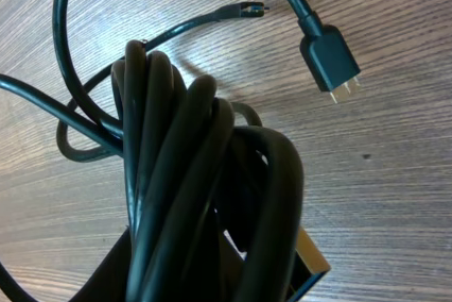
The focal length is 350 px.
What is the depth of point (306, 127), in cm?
20.0
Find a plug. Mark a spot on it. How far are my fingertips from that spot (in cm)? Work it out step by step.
Where the fingertips would meet: pixel (175, 241), depth ≈ 9.5 cm
Plug: pixel (324, 48), depth ≈ 13.3 cm
Ahead = object depth - fingertip depth = 13.3 - 9.5 = 3.8 cm
Right of the fingertips ≈ 5.8 cm
Down from the fingertips ≈ -6.1 cm
Distance = √(ahead² + right² + down²) = √(3.8² + 5.8² + (-6.1)²) = 9.2 cm
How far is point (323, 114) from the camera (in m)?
0.193
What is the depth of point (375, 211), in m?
0.187
